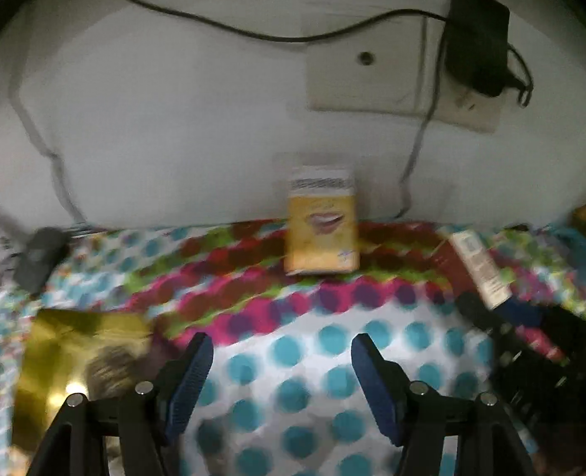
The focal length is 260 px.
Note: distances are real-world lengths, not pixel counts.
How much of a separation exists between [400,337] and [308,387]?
79 millimetres

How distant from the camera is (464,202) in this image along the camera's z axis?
0.230 metres

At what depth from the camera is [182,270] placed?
0.738 feet

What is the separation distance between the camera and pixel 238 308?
0.645ft

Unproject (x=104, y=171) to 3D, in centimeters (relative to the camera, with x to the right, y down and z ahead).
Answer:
(-19.6, -7.7, 21.1)

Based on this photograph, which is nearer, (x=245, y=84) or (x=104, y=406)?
(x=104, y=406)

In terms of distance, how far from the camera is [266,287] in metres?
0.208

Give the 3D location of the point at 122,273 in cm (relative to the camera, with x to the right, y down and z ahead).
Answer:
(-18.0, 3.4, 22.6)

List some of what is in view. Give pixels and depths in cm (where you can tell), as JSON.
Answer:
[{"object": "cloth", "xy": [307, 380], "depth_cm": 15.6}, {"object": "black adapter", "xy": [478, 41]}, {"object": "shiny gold packet", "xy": [77, 355], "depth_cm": 15.7}]

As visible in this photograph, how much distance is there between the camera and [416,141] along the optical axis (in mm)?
189

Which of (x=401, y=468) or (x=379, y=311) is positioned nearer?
(x=401, y=468)

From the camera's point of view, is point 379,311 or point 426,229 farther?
point 426,229

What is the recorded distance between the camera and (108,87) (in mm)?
147

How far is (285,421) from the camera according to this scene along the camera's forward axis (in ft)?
0.447

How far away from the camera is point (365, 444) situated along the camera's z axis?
121mm

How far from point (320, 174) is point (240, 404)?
0.181m

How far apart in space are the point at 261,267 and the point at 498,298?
7.58 inches

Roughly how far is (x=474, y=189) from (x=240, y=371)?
276 mm
